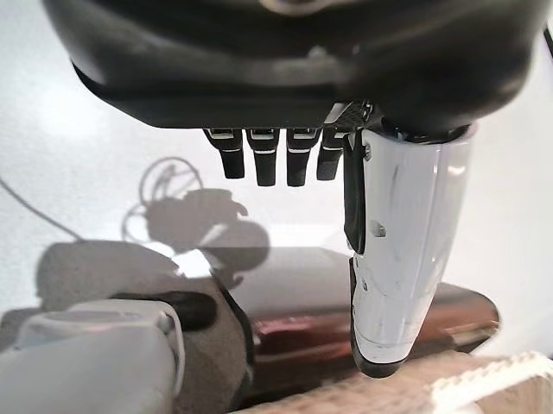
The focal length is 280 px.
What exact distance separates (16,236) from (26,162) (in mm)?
113

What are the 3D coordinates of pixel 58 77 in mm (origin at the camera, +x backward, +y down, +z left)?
(-457, -208, 366)

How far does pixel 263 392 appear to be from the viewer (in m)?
0.180

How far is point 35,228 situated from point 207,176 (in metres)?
0.266

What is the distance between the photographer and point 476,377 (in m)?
0.186

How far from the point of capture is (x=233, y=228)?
523 mm

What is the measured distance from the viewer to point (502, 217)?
26.86 inches

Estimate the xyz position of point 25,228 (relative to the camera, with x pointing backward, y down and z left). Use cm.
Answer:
(-41.6, 3.7, 38.1)

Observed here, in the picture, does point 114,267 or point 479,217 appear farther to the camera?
point 479,217

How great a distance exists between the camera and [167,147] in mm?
500

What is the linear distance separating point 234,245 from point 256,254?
4.4 centimetres

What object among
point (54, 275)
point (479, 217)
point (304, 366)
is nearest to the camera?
point (304, 366)

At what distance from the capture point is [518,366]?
0.633 feet

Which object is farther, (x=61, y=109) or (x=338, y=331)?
(x=61, y=109)

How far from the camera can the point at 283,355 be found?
187 millimetres

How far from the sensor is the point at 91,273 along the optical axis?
43.8 cm

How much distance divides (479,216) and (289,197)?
1.531ft

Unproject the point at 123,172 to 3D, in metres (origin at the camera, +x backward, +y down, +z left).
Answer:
(-0.472, -0.053, 0.267)

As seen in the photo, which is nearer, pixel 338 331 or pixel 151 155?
pixel 338 331

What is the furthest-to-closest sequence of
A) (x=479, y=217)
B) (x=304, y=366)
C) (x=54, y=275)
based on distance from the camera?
(x=479, y=217) → (x=54, y=275) → (x=304, y=366)

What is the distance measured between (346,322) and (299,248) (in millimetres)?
349

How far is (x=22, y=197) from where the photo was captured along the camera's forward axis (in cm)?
41.9

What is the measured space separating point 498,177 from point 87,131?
0.881m
